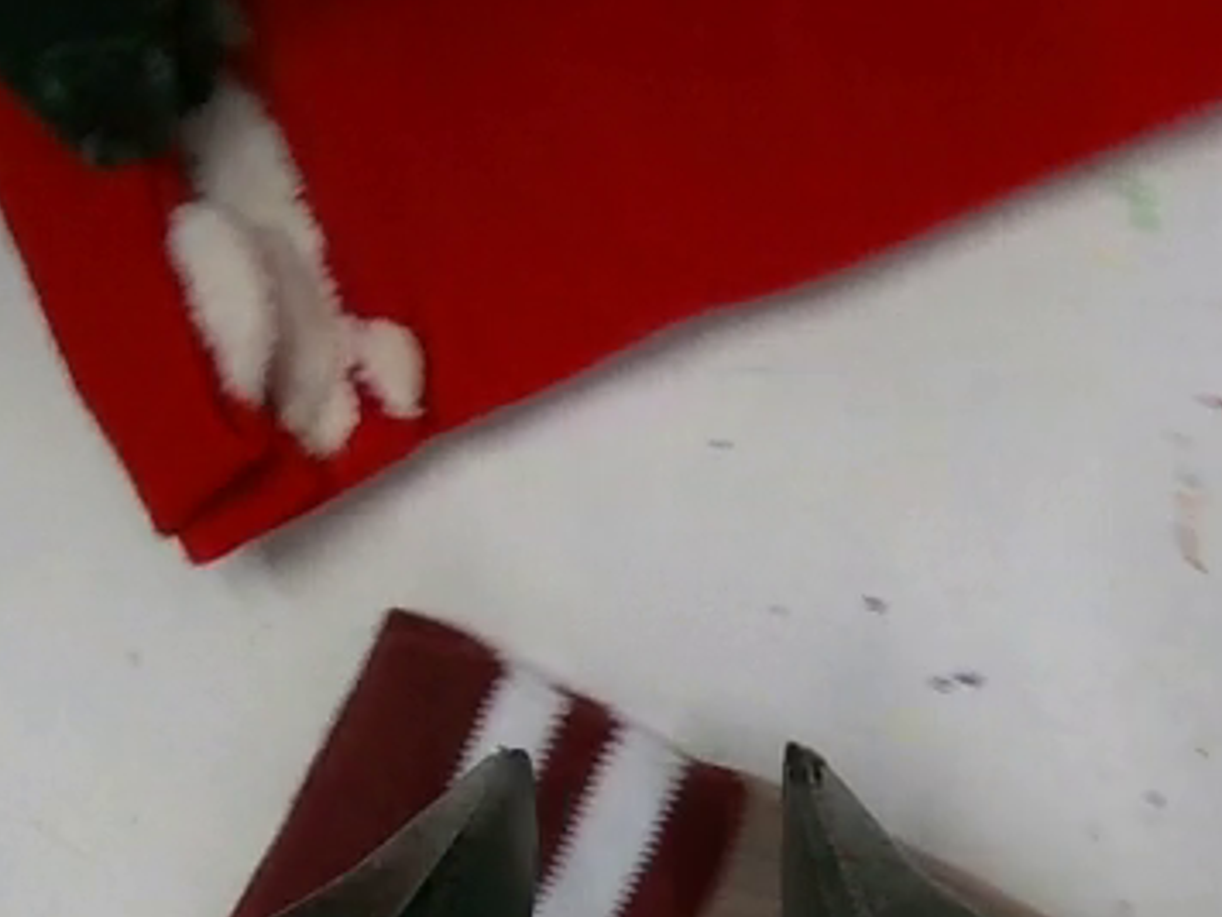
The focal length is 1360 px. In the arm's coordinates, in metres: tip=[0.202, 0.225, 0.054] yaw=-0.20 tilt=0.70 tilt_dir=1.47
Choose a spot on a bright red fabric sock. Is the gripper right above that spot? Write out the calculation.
Bright red fabric sock: pixel (609, 73)
Where the gripper would land: (697, 688)
Offset right in the picture ≈ -0.011 m
Offset up in the picture ≈ 0.084 m
Picture right, in the arm's axes = (cos(yaw), sin(yaw)) = (cos(-0.20), sin(-0.20)) = (0.980, -0.199)
Picture up, in the arm's axes = (-sin(yaw), cos(yaw)) = (0.199, 0.980)
Move = offset right × picture right + offset up × picture up = -0.011 × (0.980, -0.199) + 0.084 × (0.199, 0.980) = (0.006, 0.085) m
New position = tip + move = (0.202, 0.225) + (0.006, 0.085) = (0.208, 0.310) m
Length of the move = √(0.006² + 0.085²) = 0.085 m
Lined up (within 0.02 m)? 0.085 ≥ 0.02, so no
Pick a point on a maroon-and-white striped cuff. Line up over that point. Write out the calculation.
Maroon-and-white striped cuff: pixel (640, 822)
Where the gripper would land: (697, 688)
Offset right in the picture ≈ -0.008 m
Offset up in the picture ≈ -0.018 m
Picture right, in the arm's axes = (cos(yaw), sin(yaw)) = (cos(-0.20), sin(-0.20)) = (0.980, -0.199)
Picture up, in the arm's axes = (-sin(yaw), cos(yaw)) = (0.199, 0.980)
Move = offset right × picture right + offset up × picture up = -0.008 × (0.980, -0.199) + (-0.018) × (0.199, 0.980) = (-0.011, -0.016) m
New position = tip + move = (0.202, 0.225) + (-0.011, -0.016) = (0.191, 0.209) m
Length of the move = √((-0.011)² + (-0.016)²) = 0.019 m
Lined up already (within 0.02 m)? 0.019 < 0.02, so yes
